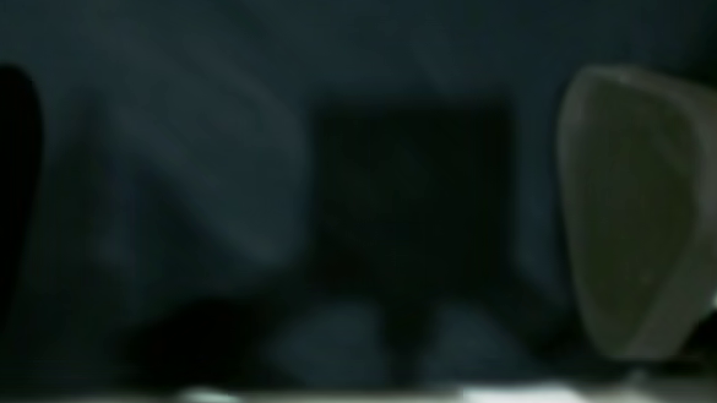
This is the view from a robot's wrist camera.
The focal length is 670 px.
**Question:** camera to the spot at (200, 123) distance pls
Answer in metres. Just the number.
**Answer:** 0.142

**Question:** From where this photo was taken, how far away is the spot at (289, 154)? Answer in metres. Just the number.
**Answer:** 0.141

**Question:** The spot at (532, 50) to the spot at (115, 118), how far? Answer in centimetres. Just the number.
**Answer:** 8.9

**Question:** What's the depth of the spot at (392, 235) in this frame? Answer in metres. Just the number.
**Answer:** 0.137

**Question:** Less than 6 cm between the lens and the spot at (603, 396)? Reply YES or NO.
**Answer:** NO.

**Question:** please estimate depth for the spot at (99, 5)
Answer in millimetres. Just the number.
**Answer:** 143

